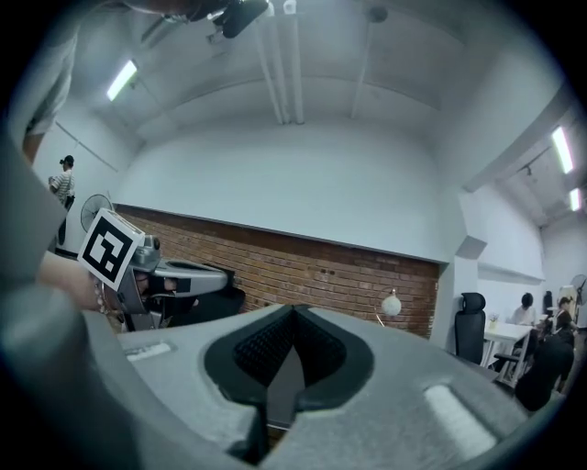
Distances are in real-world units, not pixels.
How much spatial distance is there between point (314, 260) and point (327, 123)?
1617 millimetres

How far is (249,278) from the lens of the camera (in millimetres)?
1111

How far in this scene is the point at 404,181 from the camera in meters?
1.117

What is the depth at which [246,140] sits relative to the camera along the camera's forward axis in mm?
1408

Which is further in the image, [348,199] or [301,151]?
[301,151]

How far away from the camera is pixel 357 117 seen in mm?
1439

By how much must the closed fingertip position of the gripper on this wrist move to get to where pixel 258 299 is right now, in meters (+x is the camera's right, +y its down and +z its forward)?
(-0.300, 0.483, 0.949)

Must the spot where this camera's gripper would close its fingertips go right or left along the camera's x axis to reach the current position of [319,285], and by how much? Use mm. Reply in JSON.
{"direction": "right", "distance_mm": 198}

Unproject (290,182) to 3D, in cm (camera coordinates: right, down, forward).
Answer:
(-4.7, -46.4, 118.2)

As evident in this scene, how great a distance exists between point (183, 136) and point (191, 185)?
4.495ft

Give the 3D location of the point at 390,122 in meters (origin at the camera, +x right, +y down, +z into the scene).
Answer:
(1.295, -1.533, 1.363)

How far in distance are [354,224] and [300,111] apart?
1.409 m

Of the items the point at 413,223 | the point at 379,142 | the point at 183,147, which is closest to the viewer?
the point at 413,223

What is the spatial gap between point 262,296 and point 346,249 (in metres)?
0.794

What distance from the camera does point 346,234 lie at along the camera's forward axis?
39.95 inches

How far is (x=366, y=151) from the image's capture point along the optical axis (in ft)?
4.085

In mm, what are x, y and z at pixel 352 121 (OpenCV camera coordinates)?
(728, -1442, 1406)

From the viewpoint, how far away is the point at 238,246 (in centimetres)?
119.9

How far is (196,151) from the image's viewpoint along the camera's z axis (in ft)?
4.795

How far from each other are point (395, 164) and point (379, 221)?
747 mm

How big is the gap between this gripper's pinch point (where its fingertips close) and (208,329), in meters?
0.062

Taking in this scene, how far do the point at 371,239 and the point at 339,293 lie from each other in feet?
1.621

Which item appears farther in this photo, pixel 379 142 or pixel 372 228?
pixel 379 142

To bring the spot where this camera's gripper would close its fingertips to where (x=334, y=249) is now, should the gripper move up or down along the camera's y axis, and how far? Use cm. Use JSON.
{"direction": "down", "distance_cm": 7.0}

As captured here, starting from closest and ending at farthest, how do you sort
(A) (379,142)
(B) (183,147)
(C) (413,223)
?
(C) (413,223), (A) (379,142), (B) (183,147)

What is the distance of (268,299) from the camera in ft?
3.449

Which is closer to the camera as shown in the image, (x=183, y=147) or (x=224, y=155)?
(x=224, y=155)
